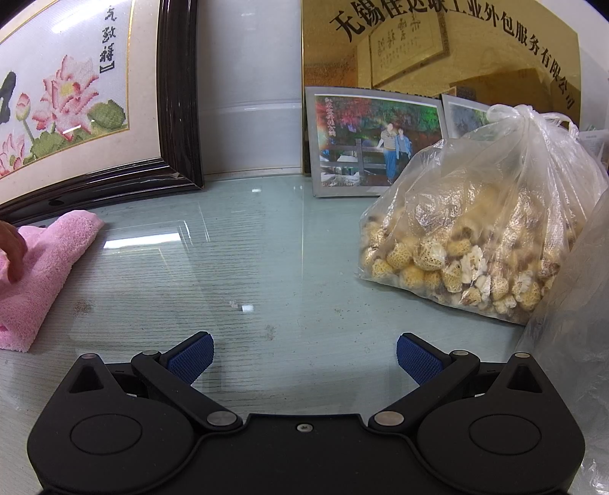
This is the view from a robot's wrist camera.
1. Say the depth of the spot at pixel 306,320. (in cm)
17.7 cm
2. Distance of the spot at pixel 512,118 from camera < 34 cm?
Yep
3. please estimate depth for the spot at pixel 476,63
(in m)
0.284 m
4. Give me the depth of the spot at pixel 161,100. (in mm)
262 mm
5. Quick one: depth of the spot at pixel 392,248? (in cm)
18.1 cm
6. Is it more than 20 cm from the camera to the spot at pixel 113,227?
Yep
